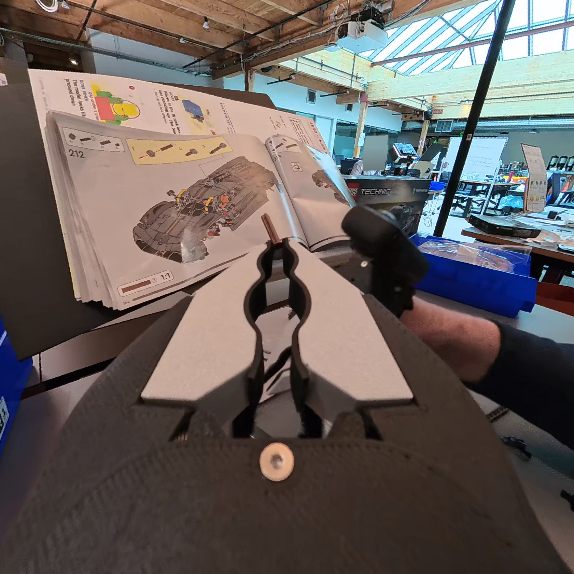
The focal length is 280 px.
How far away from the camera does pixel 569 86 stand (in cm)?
465.8

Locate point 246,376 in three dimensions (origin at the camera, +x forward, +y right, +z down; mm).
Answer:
(70, -10, 22)

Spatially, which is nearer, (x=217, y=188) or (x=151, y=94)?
(x=217, y=188)

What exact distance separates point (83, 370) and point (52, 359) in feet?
0.182

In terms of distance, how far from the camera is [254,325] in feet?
0.273

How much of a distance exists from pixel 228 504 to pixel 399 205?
0.806 metres

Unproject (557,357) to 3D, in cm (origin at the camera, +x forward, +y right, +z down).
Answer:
(28.9, 27.2, 6.9)

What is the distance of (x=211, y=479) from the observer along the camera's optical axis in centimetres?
4.9

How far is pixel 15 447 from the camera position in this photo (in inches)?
11.31

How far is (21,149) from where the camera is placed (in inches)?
10.20

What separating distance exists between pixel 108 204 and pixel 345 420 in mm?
295

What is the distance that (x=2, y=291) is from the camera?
221 millimetres

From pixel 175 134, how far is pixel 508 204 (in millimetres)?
6086

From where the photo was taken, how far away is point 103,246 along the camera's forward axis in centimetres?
24.8

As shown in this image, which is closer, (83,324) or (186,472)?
(186,472)

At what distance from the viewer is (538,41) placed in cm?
458.1

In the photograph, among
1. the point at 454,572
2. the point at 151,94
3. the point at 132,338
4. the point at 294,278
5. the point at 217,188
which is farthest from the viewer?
the point at 132,338

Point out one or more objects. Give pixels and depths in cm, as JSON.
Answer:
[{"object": "open booklet", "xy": [164, 206], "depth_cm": 28.7}, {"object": "brown rod", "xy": [268, 225], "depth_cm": 15.1}]
